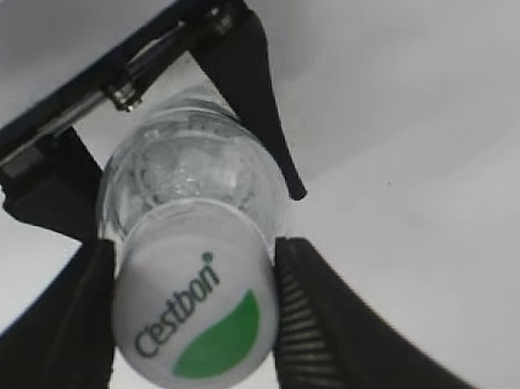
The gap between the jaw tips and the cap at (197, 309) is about 16 mm.
